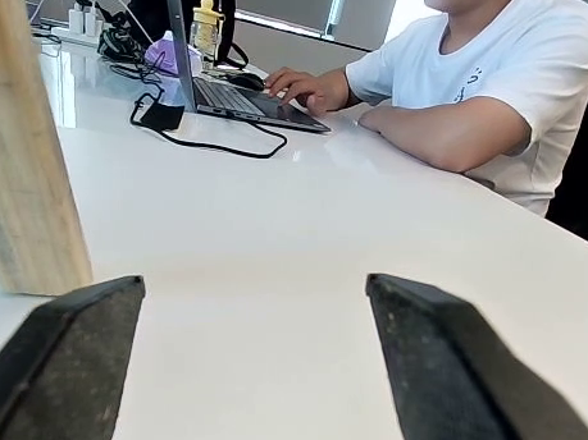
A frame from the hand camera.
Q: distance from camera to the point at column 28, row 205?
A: 14.2 cm
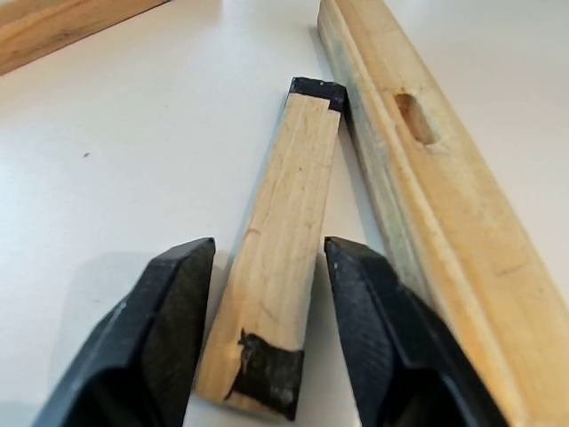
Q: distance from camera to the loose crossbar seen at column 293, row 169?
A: 10.9 cm
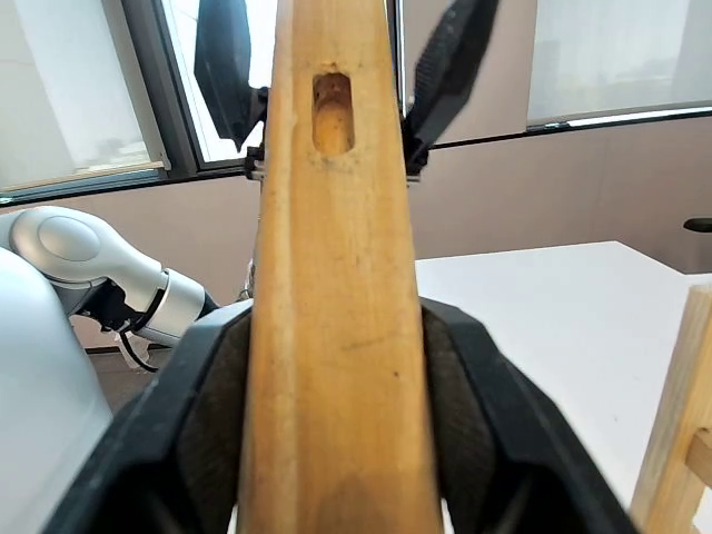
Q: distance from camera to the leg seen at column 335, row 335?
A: 7.5 cm
